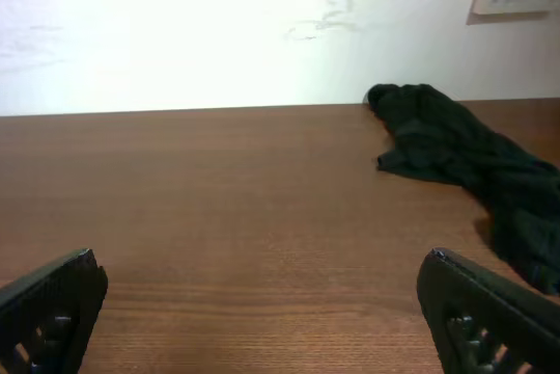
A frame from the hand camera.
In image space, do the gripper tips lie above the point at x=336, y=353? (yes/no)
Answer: yes
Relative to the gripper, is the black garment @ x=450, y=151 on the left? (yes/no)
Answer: no
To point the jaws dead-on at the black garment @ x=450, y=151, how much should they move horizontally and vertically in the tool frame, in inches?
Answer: right 9.6in; down 2.6in
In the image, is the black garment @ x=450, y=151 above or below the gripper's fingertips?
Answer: above
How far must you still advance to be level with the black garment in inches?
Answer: 13.4in
